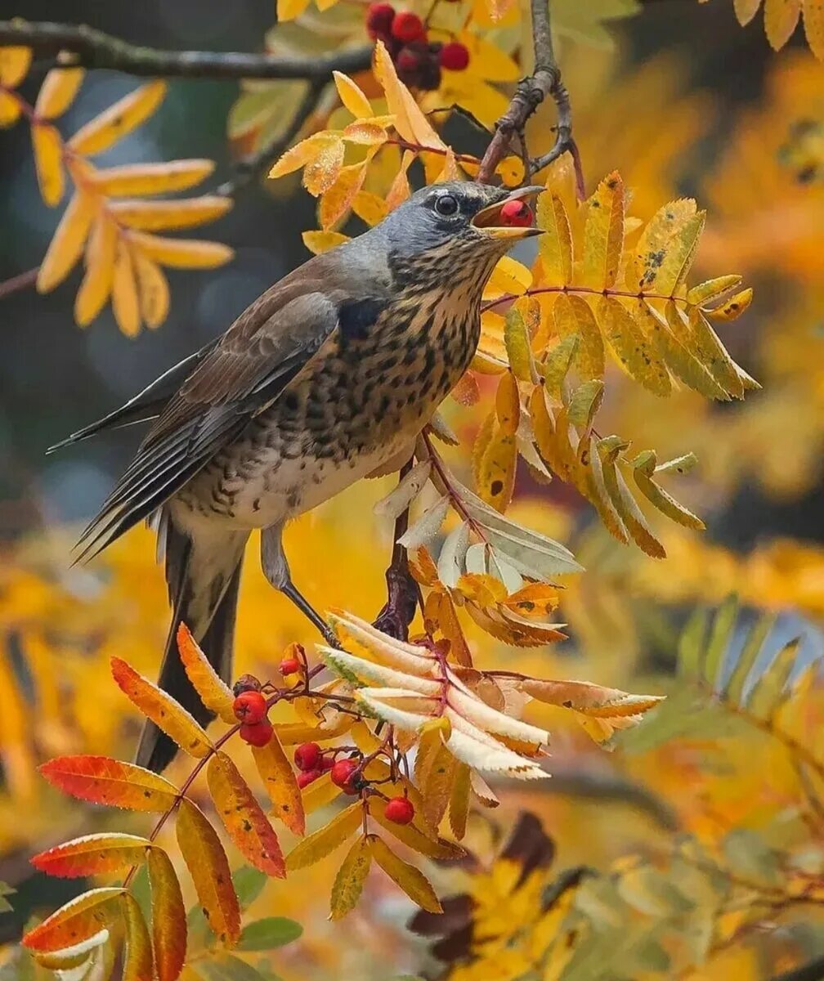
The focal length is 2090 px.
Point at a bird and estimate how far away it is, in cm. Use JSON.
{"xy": [300, 411], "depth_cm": 82.7}
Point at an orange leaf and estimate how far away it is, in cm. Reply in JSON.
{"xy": [209, 872], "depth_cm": 62.1}
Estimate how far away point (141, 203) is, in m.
0.90
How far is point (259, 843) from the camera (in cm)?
61.8
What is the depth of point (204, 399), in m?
0.86
